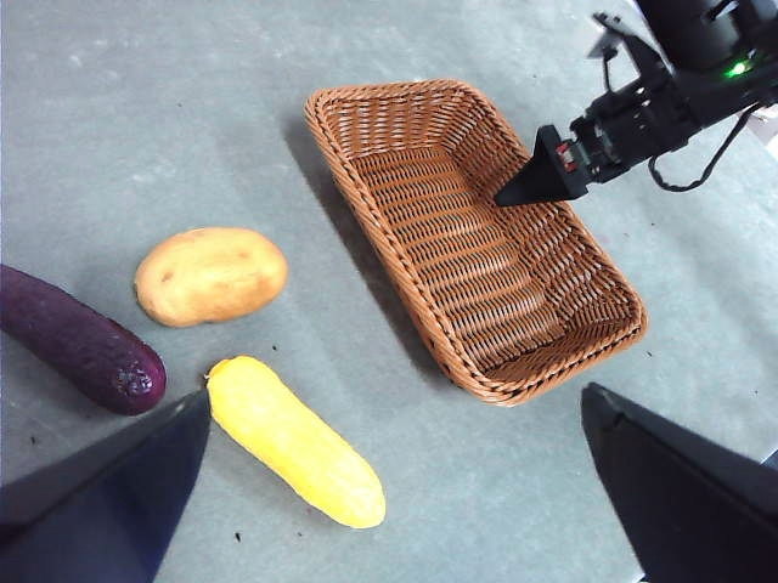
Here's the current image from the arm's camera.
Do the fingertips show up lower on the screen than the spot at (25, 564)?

no

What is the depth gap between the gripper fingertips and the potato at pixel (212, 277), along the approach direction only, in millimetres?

roughly 212 millimetres

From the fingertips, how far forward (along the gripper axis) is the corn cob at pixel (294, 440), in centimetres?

roughly 15.7 centimetres

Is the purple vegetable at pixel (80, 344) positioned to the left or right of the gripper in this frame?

left

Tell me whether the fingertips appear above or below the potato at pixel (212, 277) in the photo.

below

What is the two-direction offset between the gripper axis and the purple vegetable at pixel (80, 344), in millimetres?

177 millimetres left / 64 millimetres down

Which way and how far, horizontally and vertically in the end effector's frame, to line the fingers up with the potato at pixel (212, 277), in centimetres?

11.6 centimetres left / 4.1 centimetres down

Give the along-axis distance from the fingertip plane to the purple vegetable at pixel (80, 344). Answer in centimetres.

roughly 16.4 centimetres

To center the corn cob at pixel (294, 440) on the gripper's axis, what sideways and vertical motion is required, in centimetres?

6.0 centimetres left / 12.2 centimetres down

